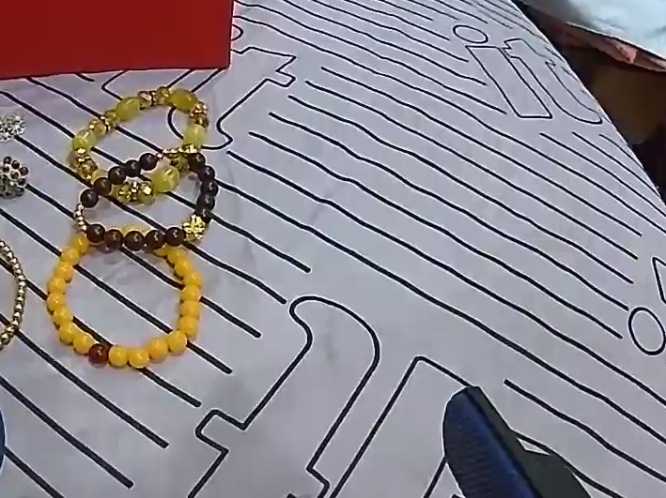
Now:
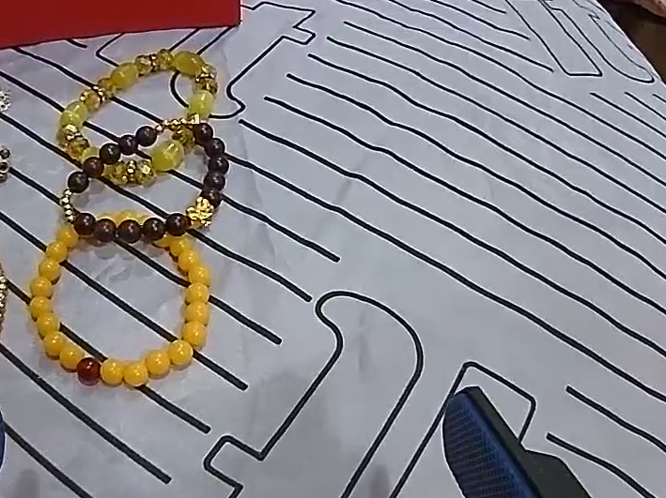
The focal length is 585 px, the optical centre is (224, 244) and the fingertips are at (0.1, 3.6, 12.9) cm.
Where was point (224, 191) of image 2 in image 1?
[214, 211]
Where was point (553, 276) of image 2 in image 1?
[497, 289]
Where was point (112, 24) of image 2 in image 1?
[115, 62]
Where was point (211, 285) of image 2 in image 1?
[202, 288]
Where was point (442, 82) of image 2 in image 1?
[406, 122]
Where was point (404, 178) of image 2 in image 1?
[368, 205]
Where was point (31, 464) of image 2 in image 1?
[48, 432]
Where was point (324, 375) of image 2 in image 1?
[296, 364]
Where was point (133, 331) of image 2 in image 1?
[136, 324]
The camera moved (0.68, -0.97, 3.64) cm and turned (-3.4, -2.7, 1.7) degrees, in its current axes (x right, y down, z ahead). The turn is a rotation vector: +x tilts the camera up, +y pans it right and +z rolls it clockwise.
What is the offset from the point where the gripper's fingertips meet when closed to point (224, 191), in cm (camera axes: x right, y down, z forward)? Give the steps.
Same point in image 1: (214, 211)
Lens distortion: small
Without the rotation = (214, 211) rotated by (3.4, 2.7, -1.7) degrees = (240, 176)
Shift in x = 240 - 224 = 16 px
Pixels from centre = 240 - 224 = 16 px
Depth = (focal length × move right - pixels from centre × move ahead) / shift = (585 × 0.68 - 16 × 3.64) / 16 = (397.8 - 58.24) / 16 = 339.56 / 16 = 21.2 cm
Right of the camera = (x - centre x) × depth / focal length = (224 - 224) × 21.2 / 585 = 0.0 cm
Down from the camera = (y - centre y) × depth / focal length = (191 - 244) × 21.2 / 585 = -1.9 cm
Offset = (right, down, depth) - fingertips = (0.0, -1.9, 21.2) - (0.1, 3.6, 12.9) = (-0.1, -5.5, 8.3) cm
Is that point where the fingertips would close? no
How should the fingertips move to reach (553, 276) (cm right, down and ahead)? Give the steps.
Same point in image 1: (497, 289)
Lens distortion: noticeable, but triangulation still works here
Without the rotation = (497, 289) rotated by (3.4, 2.7, -1.7) degrees = (531, 246)
Shift in y = 246 - 276 = -30 px
Pixels from centre = 246 - 244 = 2 px
Depth = (focal length × move down - pixels from centre × move ahead) / shift = (585 × (-0.97) - 2 × 3.64) / (-30) = (-567.45 - 7.28) / (-30) = -574.73 / (-30) = 19.2 cm
Right of the camera ≈ 12.3 cm
Down from the camera ≈ 1.2 cm
Offset = (right, down, depth) - fingertips = (12.3, 1.2, 19.2) - (0.1, 3.6, 12.9) = (12.2, -2.4, 6.3) cm
Is that point where the fingertips would close? no
